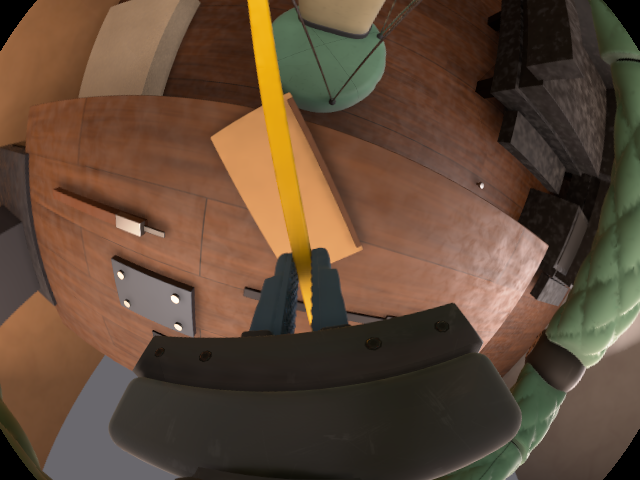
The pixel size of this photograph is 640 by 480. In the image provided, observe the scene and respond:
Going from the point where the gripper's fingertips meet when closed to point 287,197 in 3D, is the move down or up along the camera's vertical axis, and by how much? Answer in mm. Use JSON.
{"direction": "up", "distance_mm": 40}

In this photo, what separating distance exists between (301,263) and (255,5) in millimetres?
170

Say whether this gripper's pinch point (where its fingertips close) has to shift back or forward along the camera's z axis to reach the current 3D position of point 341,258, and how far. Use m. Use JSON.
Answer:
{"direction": "forward", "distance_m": 0.203}

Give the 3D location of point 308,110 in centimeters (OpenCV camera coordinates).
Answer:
(-5.1, -57.7, 88.2)

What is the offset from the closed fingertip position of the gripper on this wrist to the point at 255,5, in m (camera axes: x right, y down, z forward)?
(-0.028, -0.155, -0.076)

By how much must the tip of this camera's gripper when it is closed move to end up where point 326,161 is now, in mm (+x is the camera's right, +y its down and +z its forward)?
(19, -127, 153)

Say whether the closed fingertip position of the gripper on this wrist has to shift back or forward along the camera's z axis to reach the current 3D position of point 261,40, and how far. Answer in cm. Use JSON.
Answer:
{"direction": "back", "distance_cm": 6.4}

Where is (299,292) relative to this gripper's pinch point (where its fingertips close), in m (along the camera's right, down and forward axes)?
(-0.026, 0.078, 0.238)

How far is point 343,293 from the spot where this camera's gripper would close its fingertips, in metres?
0.261

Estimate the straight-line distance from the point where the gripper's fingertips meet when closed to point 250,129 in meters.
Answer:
0.223

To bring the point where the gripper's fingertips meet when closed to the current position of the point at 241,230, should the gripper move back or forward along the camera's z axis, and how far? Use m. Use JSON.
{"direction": "forward", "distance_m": 0.188}

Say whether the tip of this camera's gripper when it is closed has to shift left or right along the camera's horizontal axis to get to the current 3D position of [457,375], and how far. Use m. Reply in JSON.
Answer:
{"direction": "right", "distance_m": 0.042}

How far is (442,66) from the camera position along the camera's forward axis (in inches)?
31.91

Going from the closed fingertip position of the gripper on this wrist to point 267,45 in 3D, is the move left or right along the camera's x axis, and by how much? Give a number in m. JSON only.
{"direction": "left", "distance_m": 0.019}

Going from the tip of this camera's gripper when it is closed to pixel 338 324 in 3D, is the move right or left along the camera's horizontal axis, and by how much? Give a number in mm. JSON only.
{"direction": "right", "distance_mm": 17}

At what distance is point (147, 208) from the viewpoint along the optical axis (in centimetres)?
31.5

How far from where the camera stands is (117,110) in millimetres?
237

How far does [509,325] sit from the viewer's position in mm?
1642
